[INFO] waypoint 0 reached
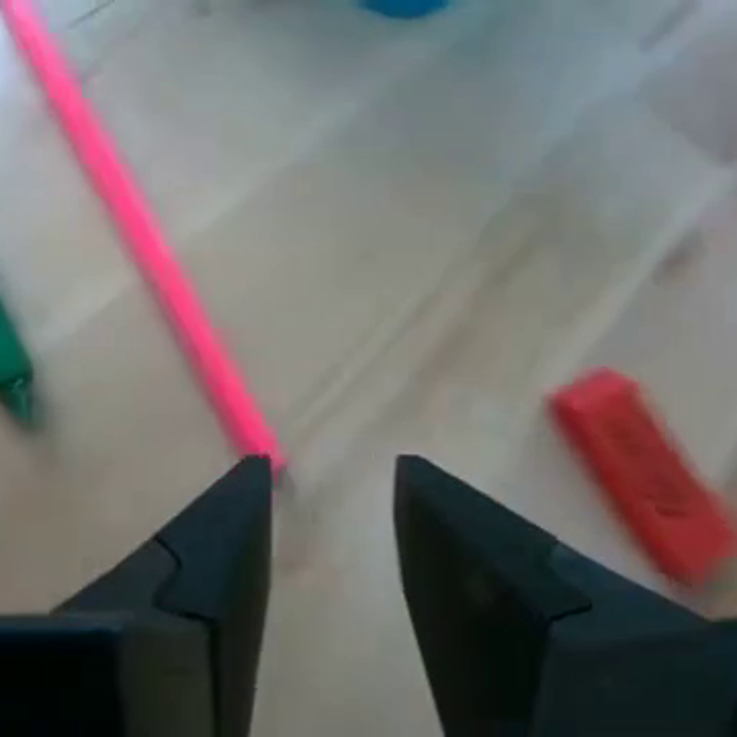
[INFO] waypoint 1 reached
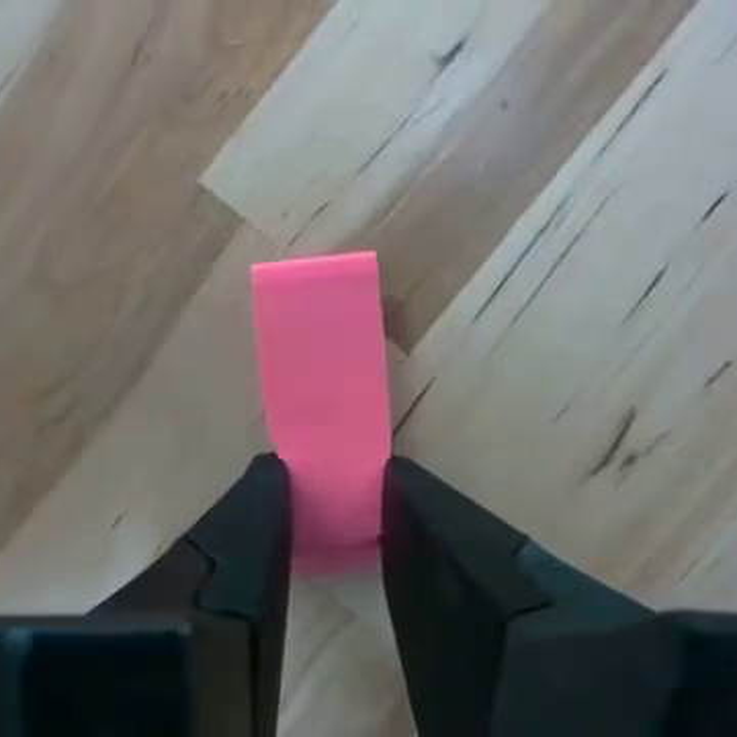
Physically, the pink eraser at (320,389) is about 4.7 centimetres in length.
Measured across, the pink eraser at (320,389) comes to 1.8 centimetres.
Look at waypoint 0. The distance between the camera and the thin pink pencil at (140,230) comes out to 16.3 centimetres.
